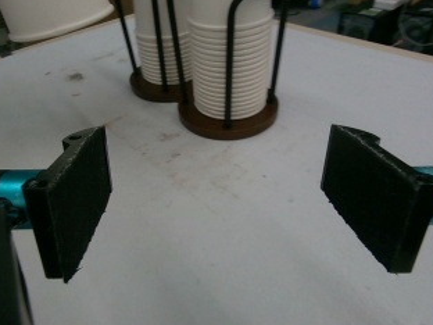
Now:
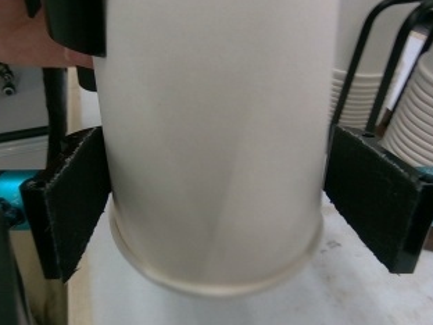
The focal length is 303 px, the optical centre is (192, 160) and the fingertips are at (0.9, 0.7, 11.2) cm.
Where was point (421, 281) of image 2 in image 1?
[230, 158]
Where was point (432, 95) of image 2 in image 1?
[200, 35]
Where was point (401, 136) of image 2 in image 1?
[198, 72]
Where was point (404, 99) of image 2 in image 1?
[190, 45]
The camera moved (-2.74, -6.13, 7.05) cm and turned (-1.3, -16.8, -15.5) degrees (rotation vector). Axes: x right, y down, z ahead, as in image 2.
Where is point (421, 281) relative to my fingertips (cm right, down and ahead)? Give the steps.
In image 1: (230, 158)
Lens distortion: small
Without the rotation = (230, 158) rotated by (1.3, 16.8, 15.5) degrees = (325, 175)
Disparity in y = 175 - 281 = -106 px
Pixels from centre = 175 - 160 = 15 px
Depth = (focal length × move down - pixels from centre × move ahead) / disparity = (303 × (-6.13) - 15 × 7.05) / (-106) = (-1857.39 - 105.75) / (-106) = -1963.14 / (-106) = 18.5 cm
Right of the camera ≈ 14.1 cm
Down from the camera ≈ 7.5 cm
Offset = (right, down, depth) - fingertips = (14.1, 7.5, 18.5) - (0.9, 0.7, 11.2) = (13.2, 6.8, 7.3) cm
Between the fingers? no
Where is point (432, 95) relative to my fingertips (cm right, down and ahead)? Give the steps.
In image 1: (200, 35)
Lens distortion: small
Without the rotation = (200, 35) rotated by (1.3, 16.8, 15.5) degrees = (330, 38)
Disparity in x = 330 - 432 = -102 px
Pixels from centre = 330 - 192 = 138 px
Depth = (focal length × move right - pixels from centre × move ahead) / disparity = (303 × (-2.74) - 138 × 7.05) / (-102) = (-830.22 - 972.9) / (-102) = -1803.12 / (-102) = 17.7 cm
Right of the camera ≈ 14.2 cm
Down from the camera ≈ -3.9 cm
Offset = (right, down, depth) - fingertips = (14.2, -3.9, 17.7) - (0.9, 0.7, 11.2) = (13.3, -4.6, 6.5) cm
Between the fingers? no
